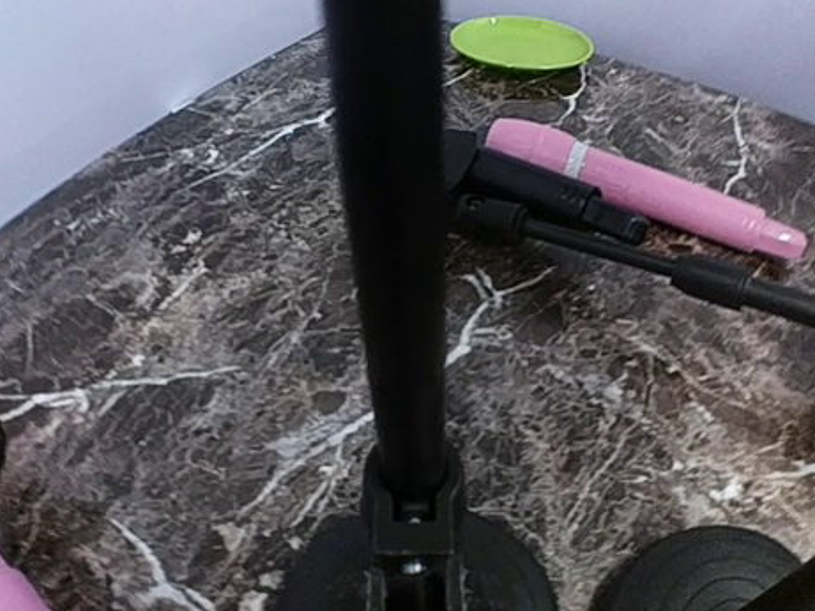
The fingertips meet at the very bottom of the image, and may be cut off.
| fingertip distance (the black stand pole near column 414, row 597) | 0.003 m |
| approach-axis distance from the fingertips to the pink microphone near column 670, row 200 | 0.301 m |
| L/R offset from the gripper to the pink microphone near column 670, row 200 | right 0.174 m |
